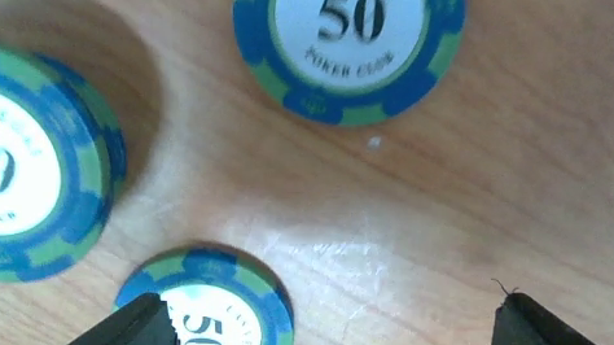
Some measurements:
Q: Could you tell me the side and height adjustment to line the gripper up with the chip at <349, 9>? No need to be exact. Don't use digits.
A: Zero centimetres to the right, five centimetres up
Q: The chip at <349, 9> — how far ahead of the fingertips along the approach axis? No need to be exact. Don't use digits.
A: Two centimetres
